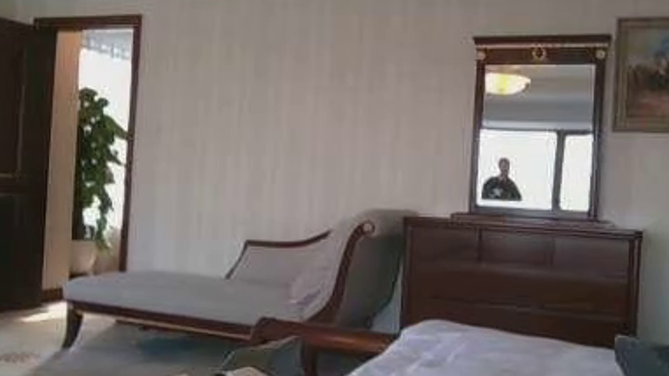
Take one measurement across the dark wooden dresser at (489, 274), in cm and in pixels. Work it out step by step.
True span ≈ 112.3 cm
Edge pixels: (404, 268), (637, 287)
Span in pixels = √((637 − 404)² + (287 − 268)²) = 234 px
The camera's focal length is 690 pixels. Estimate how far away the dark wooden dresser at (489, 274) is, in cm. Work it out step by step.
Depth = focal length × true span ÷ span in pixels = 690 × 112.3 ÷ 234 = 331.1 cm
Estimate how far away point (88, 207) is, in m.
5.623
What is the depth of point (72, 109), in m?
4.965
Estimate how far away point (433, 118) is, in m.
3.932
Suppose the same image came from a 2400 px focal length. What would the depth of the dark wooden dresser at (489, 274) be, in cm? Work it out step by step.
Depth = focal length × true span ÷ span in pixels = 2400 × 112.3 ÷ 234 = 1151.8 cm
